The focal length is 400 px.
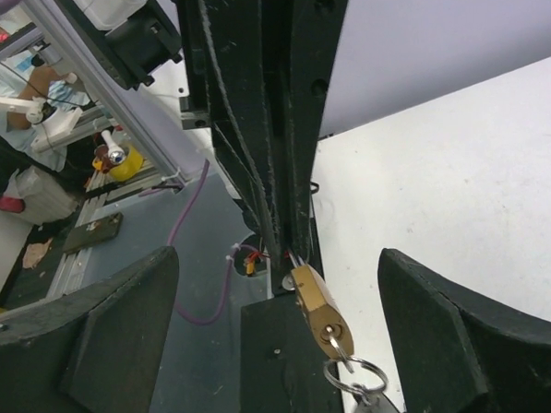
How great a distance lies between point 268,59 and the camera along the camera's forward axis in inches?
6.46

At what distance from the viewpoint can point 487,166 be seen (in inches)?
23.68

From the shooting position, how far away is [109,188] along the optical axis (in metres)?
1.02

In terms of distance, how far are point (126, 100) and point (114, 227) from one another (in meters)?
0.28

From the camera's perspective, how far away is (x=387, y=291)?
135 mm

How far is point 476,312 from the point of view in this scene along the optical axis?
0.275 ft

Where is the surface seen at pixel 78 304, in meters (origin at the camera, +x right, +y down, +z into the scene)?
(-0.044, 0.022, 0.090)

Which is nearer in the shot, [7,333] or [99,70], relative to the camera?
[7,333]

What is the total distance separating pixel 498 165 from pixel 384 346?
32.8 cm

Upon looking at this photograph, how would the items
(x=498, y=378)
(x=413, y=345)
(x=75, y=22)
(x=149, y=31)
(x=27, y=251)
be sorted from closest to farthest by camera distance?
(x=498, y=378) < (x=413, y=345) < (x=75, y=22) < (x=149, y=31) < (x=27, y=251)

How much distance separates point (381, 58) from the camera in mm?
743

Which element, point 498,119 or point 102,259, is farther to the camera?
point 102,259

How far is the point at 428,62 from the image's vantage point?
75.1cm

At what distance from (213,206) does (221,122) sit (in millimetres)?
627

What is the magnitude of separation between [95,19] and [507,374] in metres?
0.49

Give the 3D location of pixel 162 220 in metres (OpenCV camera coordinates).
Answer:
(-0.237, 0.030, 0.852)

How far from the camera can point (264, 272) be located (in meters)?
0.64

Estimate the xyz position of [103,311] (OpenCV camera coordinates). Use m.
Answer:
(-0.038, 0.023, 0.089)

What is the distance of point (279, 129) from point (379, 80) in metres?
0.67

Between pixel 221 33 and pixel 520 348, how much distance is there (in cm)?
13.5

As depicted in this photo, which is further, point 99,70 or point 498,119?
point 99,70

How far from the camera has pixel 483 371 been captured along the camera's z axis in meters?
0.07

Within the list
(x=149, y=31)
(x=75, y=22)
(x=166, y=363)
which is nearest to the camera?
(x=75, y=22)
